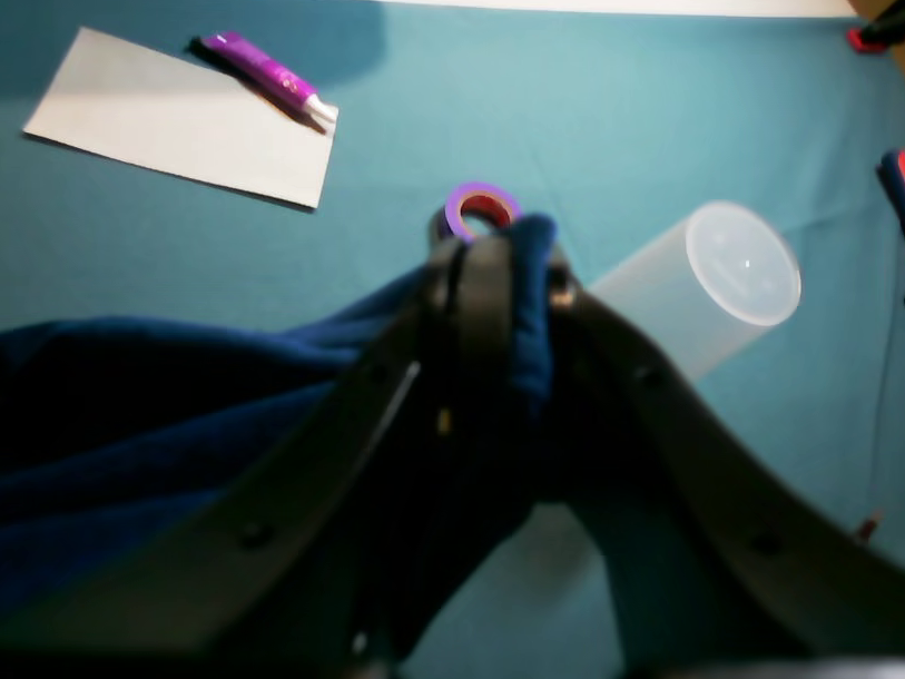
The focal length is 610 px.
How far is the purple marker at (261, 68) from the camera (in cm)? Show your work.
True size: about 7.9 cm
Endpoints: (213, 35), (335, 119)
Size in the image = sqrt((335 - 213)^2 + (119 - 35)^2) = 148 px
Distance from the camera = focal length * true size / size in the image = 610 * 7.9 / 148 = 32.6 cm
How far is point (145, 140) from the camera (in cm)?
30.6
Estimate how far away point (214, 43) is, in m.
0.339
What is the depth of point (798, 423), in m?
0.408
